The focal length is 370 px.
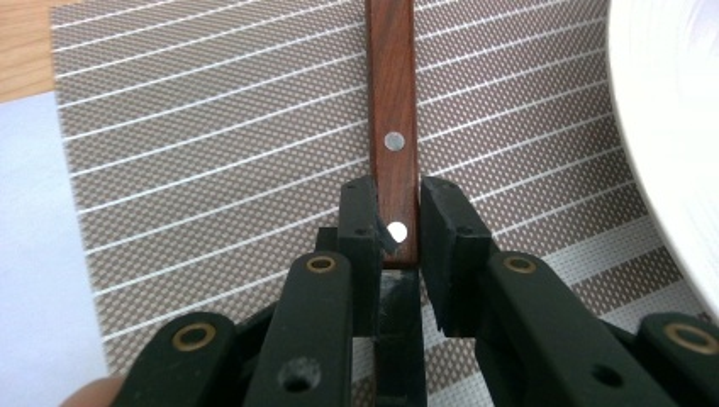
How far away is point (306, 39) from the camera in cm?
13.5

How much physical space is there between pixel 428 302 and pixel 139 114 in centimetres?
11.1

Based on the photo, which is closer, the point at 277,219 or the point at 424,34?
the point at 277,219

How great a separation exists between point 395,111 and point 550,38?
0.084 meters

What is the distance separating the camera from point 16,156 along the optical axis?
11.6 cm

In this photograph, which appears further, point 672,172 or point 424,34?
point 424,34

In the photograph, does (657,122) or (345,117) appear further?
(345,117)

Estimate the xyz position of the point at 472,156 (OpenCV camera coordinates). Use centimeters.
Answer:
(3.8, -1.6, 12.6)

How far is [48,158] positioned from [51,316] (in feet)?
0.163

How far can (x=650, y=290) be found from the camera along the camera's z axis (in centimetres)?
11.6

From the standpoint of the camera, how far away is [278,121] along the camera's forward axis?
0.125m

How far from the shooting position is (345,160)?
123 millimetres

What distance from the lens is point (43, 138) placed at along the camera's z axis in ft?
0.389

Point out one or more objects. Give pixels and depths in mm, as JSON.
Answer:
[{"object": "wooden handle", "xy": [390, 102], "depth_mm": 105}]

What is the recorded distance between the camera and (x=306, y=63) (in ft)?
0.434

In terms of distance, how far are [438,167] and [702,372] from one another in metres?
0.084

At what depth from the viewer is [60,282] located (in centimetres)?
10.6

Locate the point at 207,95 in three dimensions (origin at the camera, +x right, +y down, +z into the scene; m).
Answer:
(-0.052, -0.037, 0.127)
